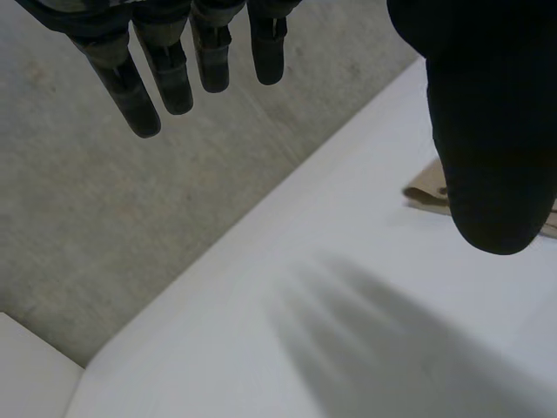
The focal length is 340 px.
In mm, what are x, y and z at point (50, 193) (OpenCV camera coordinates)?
(-382, -30, 566)

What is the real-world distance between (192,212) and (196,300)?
182 millimetres

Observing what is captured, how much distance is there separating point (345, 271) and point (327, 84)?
45.5cm

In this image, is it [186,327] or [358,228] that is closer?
[358,228]

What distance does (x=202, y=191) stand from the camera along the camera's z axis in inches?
25.24

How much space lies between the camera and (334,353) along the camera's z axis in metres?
0.283

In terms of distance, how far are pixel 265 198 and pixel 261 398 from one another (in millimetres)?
420

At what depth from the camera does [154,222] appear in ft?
2.047

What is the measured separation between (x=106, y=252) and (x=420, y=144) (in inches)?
21.36

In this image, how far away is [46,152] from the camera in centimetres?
55.5

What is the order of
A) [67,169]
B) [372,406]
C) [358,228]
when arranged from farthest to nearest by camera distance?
[67,169]
[358,228]
[372,406]

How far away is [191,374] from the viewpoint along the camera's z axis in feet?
1.288

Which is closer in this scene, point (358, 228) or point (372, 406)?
point (372, 406)

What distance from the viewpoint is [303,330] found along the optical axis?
0.331 metres

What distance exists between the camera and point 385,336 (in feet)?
0.863

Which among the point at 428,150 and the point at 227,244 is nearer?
the point at 428,150

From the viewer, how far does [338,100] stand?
27.27 inches

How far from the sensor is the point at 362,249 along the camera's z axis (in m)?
0.362

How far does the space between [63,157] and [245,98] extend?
32.7cm

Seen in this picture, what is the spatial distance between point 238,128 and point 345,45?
274 millimetres

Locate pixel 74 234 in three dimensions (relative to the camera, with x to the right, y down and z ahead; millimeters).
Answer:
(-355, 39, 587)

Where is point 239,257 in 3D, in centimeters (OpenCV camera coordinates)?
(-6.3, 7.2, 54.6)

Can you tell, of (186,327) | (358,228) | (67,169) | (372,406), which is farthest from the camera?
(67,169)
